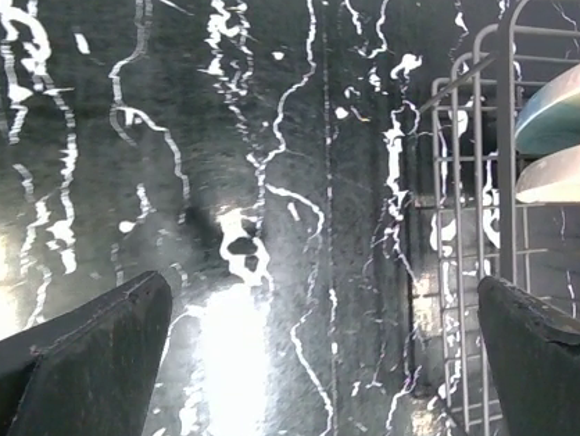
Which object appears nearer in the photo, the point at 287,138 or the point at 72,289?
the point at 72,289

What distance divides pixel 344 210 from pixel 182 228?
0.09 m

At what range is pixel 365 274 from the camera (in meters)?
0.33

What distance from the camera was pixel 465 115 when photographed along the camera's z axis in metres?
0.34

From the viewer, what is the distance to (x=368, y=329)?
32.7 cm

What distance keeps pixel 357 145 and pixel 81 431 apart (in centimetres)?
25.1

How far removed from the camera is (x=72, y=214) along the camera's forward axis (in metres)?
0.28

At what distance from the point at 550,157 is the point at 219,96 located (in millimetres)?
173

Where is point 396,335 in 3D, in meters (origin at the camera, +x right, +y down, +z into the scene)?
(0.066, 0.073, 0.332)

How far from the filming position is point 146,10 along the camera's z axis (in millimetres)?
290

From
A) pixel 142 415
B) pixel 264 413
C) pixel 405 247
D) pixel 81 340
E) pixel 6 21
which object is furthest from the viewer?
pixel 405 247

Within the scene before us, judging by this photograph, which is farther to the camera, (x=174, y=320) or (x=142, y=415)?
(x=174, y=320)

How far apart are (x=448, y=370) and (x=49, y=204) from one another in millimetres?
254

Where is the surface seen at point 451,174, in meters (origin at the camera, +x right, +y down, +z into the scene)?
(0.103, -0.028, 0.338)

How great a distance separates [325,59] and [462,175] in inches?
4.51

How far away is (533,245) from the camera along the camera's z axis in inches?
14.05

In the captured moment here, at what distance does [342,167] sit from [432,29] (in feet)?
0.35

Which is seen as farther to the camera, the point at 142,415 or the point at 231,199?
the point at 231,199

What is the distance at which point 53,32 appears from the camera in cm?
27.9

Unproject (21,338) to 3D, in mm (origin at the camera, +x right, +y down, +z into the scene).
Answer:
(-47, 21, 98)

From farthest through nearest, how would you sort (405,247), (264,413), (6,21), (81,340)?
(405,247) > (264,413) > (6,21) > (81,340)

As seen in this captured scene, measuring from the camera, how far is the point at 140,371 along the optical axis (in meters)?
0.13

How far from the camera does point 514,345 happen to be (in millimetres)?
120
